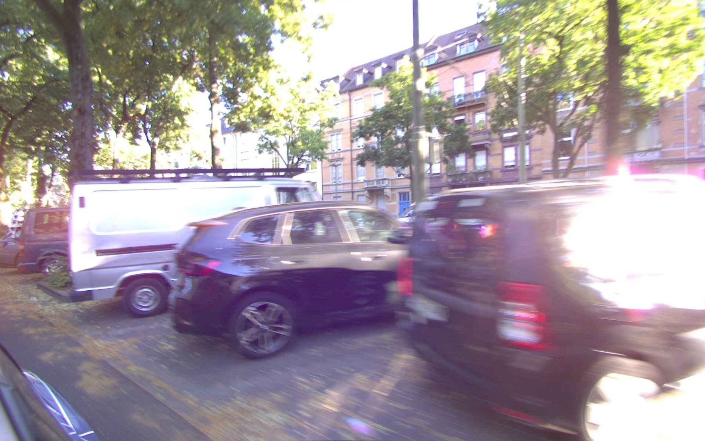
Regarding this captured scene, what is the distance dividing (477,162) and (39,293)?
1278 inches

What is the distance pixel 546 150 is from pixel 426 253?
31.8 metres

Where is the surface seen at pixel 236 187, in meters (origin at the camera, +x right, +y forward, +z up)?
(-1.87, 6.21, 0.52)

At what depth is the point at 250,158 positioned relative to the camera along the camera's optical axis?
53.2m

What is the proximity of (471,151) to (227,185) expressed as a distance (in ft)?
70.8

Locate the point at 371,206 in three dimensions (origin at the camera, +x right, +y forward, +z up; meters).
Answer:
(0.30, 4.47, 0.15)

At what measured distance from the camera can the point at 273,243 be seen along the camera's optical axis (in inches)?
157

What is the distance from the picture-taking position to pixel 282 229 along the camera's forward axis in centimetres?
398

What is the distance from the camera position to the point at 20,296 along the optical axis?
7.88 metres

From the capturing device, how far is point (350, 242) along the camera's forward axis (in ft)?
14.2

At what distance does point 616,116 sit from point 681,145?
2628 cm

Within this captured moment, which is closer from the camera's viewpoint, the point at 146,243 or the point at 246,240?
the point at 246,240

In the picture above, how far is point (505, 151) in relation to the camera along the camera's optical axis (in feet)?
106

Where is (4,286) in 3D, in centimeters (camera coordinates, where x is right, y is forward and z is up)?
(-873, 935, -168)

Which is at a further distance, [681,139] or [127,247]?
[681,139]

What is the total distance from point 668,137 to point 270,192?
3064 cm

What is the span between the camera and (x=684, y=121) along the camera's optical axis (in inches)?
979

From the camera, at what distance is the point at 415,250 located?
3179 millimetres

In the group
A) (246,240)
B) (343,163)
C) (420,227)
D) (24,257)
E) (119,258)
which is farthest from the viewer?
(343,163)

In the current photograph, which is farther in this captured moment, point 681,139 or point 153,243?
point 681,139

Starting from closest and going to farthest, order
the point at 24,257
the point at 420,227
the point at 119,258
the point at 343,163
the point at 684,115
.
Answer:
1. the point at 420,227
2. the point at 119,258
3. the point at 24,257
4. the point at 684,115
5. the point at 343,163

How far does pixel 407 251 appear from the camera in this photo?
3192mm

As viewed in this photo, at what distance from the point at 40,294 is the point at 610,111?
39.1 ft
